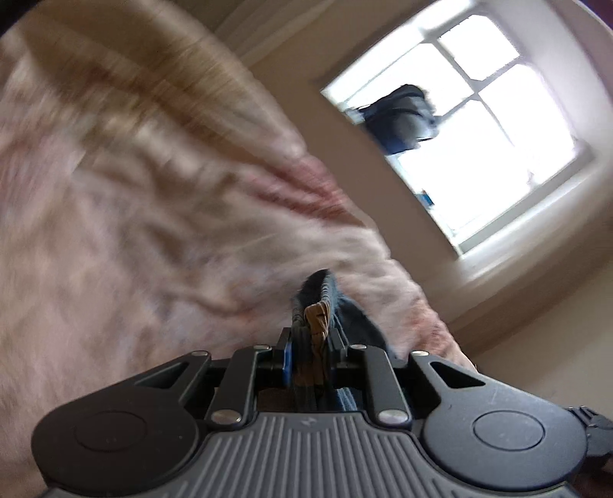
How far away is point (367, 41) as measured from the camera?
1.128 m

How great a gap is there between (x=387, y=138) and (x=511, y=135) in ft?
4.189

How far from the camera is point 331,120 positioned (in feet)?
4.491

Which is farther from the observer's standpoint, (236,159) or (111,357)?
(236,159)

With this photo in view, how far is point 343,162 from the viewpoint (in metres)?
1.459

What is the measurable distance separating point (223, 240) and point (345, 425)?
0.562ft

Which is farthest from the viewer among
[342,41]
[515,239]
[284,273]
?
[515,239]

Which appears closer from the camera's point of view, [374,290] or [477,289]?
[374,290]

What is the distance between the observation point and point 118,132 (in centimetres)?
16.3

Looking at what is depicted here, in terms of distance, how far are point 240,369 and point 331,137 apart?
1524mm

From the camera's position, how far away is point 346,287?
10.86 inches

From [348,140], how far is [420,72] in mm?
1112

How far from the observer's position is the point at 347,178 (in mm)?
1495

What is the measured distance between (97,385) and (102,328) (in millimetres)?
30

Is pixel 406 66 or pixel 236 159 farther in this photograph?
pixel 406 66

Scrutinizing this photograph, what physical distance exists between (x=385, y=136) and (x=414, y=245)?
653mm

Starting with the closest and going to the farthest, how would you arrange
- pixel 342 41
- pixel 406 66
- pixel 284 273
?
pixel 284 273 < pixel 342 41 < pixel 406 66

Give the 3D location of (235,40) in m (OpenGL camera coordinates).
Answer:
(-0.409, 1.212, -1.107)

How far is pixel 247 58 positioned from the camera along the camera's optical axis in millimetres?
1182

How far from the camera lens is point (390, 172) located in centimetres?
144.2

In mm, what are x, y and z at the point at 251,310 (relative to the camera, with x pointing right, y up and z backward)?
(-43, -29, -195)

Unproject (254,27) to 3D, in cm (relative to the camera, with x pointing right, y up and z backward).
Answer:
(-30.3, 125.9, -106.2)

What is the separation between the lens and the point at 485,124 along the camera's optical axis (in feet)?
5.737
